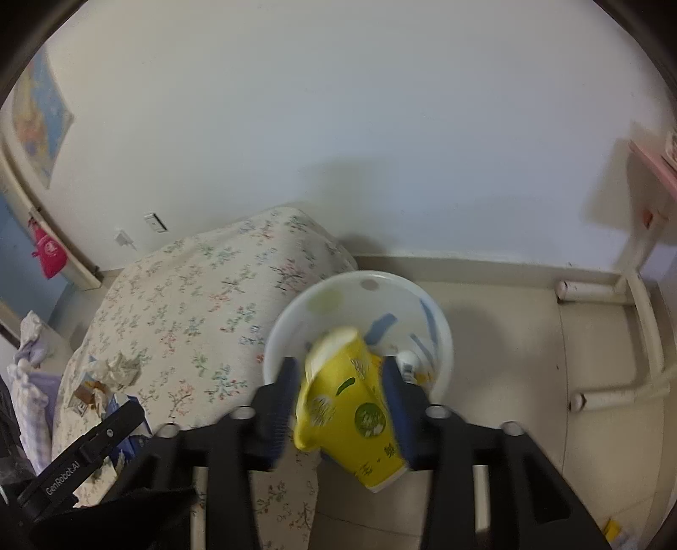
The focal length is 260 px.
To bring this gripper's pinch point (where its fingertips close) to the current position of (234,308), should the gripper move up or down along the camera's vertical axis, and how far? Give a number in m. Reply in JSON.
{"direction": "up", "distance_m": 0.023}

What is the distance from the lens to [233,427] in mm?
68

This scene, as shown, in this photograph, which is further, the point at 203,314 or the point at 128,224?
the point at 128,224

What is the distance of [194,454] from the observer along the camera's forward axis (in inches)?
2.40

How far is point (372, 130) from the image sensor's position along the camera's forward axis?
37.3cm

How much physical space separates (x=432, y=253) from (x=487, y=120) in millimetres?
326

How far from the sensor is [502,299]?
1.743 feet

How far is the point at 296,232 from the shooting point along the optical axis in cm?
37.3

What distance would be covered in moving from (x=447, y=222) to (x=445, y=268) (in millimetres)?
126

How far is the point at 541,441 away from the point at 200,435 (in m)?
0.56

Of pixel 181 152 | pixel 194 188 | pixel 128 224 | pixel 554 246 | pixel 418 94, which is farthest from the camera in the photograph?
pixel 128 224

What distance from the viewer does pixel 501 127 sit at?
290mm

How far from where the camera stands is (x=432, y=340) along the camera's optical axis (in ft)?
0.88

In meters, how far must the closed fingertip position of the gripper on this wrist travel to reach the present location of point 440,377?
0.12

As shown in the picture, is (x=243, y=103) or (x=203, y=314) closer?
(x=203, y=314)

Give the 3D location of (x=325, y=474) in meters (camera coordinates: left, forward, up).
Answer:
(0.029, 0.430, -0.350)

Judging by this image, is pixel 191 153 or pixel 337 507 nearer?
pixel 337 507

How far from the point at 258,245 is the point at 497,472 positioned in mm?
377

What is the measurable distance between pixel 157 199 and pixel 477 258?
3.052 ft

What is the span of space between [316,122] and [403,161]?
0.559 ft

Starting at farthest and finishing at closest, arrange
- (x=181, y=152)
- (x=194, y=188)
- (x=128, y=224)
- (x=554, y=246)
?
(x=128, y=224)
(x=194, y=188)
(x=181, y=152)
(x=554, y=246)

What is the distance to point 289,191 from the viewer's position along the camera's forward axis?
20.81 inches

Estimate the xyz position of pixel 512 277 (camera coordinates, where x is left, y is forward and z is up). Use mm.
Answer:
(-407, 518, 47)

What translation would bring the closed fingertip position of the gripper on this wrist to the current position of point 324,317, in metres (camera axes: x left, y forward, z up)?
(0.020, 0.194, 0.012)

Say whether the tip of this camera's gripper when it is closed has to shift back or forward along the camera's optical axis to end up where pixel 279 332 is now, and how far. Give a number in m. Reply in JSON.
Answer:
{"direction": "forward", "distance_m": 0.148}

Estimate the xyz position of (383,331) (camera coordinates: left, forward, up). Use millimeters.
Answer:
(-63, 371, -50)

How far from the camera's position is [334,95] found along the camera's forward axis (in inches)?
13.12
